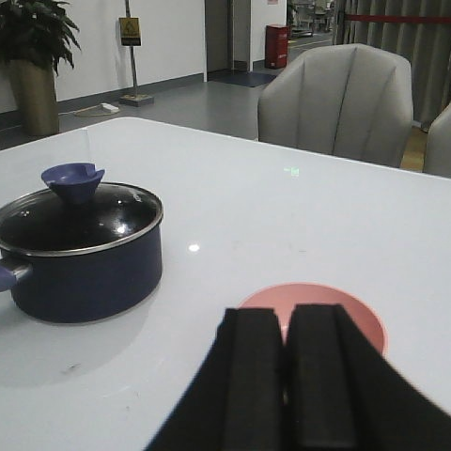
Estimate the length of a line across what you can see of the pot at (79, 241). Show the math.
Physical span ≈ 17.6 cm
Edge pixels: (42, 318), (105, 183)
Apparent span = √((105 − 42)² + (318 − 183)²) = 149 px
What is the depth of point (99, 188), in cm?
56.1
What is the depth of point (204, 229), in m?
0.670
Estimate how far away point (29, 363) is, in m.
0.427
